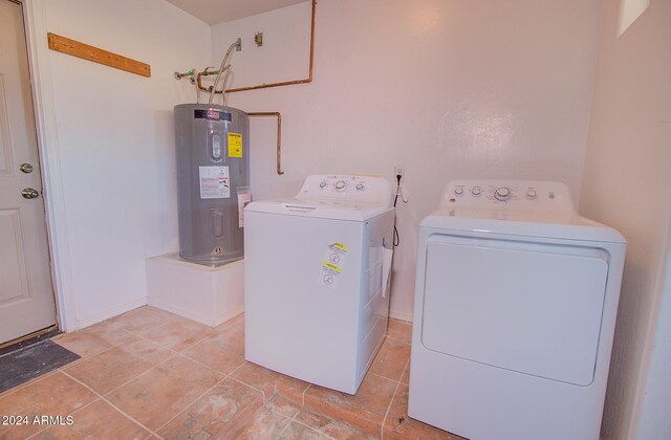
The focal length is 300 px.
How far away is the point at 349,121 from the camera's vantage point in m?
2.16

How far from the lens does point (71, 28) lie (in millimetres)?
1773

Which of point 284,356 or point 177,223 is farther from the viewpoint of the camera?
point 177,223

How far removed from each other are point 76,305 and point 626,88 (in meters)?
3.13

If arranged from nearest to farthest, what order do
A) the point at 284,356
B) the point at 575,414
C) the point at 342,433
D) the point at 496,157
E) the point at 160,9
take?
1. the point at 575,414
2. the point at 342,433
3. the point at 284,356
4. the point at 496,157
5. the point at 160,9

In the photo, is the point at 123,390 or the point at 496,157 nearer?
the point at 123,390

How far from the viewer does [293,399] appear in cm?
140

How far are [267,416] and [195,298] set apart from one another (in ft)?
3.41

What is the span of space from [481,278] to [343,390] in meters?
0.80

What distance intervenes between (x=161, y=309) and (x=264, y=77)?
1.98 m

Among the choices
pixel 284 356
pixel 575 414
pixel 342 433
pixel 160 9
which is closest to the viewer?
pixel 575 414

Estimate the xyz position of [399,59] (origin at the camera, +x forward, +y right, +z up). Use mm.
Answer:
(1968, 423, 1056)

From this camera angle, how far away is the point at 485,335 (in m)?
1.10

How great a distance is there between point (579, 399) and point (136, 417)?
1682mm

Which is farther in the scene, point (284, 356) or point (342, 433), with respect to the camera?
point (284, 356)

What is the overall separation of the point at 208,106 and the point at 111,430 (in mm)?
1831

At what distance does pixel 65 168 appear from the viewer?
1795 mm

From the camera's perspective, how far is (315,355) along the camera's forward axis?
141 cm

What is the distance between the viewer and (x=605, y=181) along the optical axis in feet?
4.53

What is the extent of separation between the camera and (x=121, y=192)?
2.10 m

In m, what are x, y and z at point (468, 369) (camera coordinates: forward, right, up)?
(1.14, 0.50, -0.57)

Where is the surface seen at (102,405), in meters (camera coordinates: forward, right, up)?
(1.30, -1.01, -0.81)

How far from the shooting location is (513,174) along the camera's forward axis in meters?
1.77
